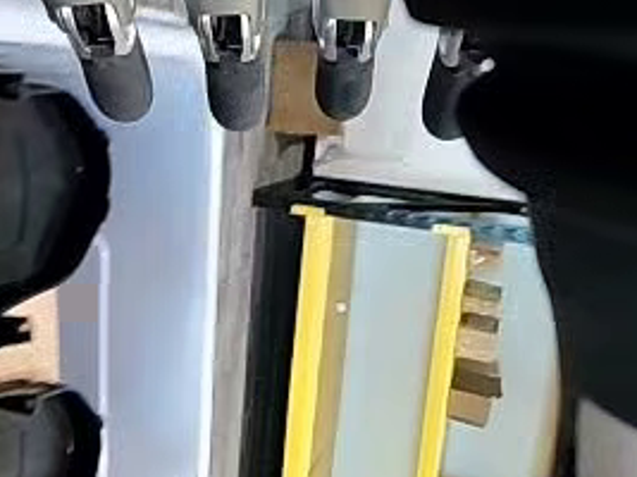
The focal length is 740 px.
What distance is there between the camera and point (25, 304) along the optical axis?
40.0 centimetres

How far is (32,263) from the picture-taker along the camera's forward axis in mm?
391

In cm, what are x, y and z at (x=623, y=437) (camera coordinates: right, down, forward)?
(2.8, 1.9, 7.1)

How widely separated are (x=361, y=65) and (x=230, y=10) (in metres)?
0.035

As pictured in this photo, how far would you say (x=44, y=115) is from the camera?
1.268ft

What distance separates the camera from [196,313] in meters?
0.485

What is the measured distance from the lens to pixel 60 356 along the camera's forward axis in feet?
1.537

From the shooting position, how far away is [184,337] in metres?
0.487

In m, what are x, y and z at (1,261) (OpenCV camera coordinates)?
(-0.162, 0.012, 0.370)

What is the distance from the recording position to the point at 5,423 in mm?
381

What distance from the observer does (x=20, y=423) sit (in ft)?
1.281

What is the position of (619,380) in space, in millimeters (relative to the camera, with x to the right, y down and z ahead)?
(27, 13, 69)

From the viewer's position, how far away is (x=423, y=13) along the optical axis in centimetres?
7.6
